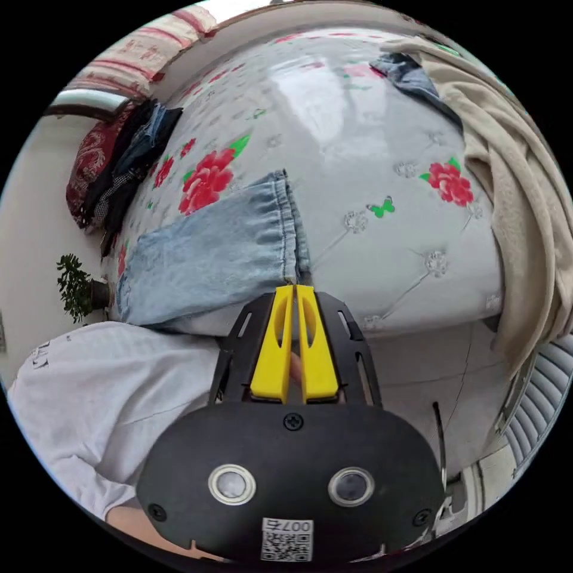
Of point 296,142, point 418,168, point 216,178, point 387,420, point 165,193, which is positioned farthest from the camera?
point 165,193

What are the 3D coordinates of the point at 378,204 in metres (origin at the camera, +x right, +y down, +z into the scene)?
(0.107, -0.108, 0.171)

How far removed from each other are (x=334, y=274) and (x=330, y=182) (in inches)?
4.87

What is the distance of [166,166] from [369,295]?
29.02 inches

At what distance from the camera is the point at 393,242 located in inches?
6.53

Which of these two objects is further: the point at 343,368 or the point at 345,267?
the point at 345,267

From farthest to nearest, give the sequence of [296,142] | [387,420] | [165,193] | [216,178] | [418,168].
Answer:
[165,193] → [216,178] → [296,142] → [418,168] → [387,420]

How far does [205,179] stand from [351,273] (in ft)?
1.17

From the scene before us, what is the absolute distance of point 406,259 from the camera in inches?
6.33

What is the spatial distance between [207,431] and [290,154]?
315mm

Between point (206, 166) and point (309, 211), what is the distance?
300mm

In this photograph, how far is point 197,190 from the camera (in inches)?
11.88

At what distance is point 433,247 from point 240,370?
0.718ft

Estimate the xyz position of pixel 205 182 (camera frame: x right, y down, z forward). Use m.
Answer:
(-0.184, -0.240, 0.292)

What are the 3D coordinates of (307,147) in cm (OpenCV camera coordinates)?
(2.7, -22.5, 20.1)

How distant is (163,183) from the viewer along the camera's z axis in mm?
392

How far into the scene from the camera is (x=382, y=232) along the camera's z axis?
170 mm

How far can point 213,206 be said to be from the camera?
0.833 feet

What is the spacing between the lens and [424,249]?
15.1 cm

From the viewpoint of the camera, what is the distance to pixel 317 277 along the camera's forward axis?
20.3 cm

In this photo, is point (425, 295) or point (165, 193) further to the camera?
point (165, 193)

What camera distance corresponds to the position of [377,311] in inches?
7.08

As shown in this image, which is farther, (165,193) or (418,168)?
(165,193)
